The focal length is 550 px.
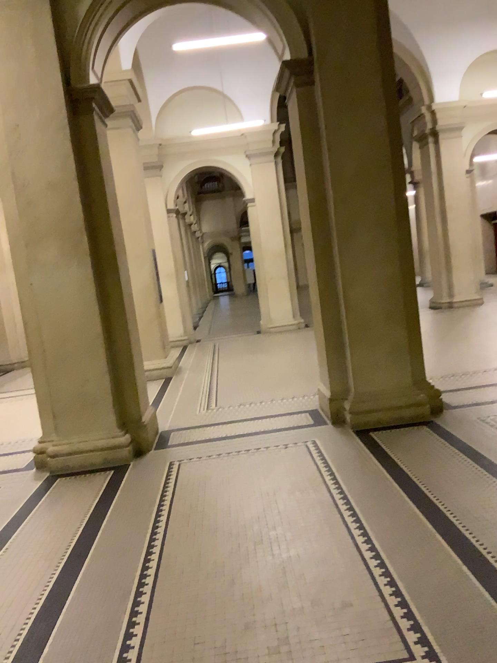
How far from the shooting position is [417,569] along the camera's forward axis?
8.32 feet

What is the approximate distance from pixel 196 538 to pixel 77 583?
67 cm

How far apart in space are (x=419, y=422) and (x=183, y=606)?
2.92 meters

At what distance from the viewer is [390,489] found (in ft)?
11.4

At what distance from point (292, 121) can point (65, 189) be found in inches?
81.5

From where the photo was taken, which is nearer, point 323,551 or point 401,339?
point 323,551

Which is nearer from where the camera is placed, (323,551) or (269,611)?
(269,611)

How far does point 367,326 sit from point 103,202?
8.41ft

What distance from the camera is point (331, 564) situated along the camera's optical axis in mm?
2705

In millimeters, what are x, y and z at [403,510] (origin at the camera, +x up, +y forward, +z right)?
(-1071, 3164, 901)

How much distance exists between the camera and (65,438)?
4762mm

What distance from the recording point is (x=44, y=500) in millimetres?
4086

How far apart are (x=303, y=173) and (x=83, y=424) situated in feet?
9.53

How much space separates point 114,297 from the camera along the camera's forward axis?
489 centimetres

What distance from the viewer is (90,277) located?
15.6 ft

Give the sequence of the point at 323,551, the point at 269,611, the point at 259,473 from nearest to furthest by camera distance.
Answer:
the point at 269,611
the point at 323,551
the point at 259,473

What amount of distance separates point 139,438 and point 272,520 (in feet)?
6.68

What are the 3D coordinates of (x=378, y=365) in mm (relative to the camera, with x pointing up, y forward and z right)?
(-363, 4871, 1158)

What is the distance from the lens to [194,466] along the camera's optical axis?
14.5 feet

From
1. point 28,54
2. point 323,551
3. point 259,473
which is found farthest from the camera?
point 28,54

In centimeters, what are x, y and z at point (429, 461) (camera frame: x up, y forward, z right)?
(-96, 387, 128)

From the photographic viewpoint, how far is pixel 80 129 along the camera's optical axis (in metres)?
4.72

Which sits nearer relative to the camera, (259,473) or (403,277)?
(259,473)
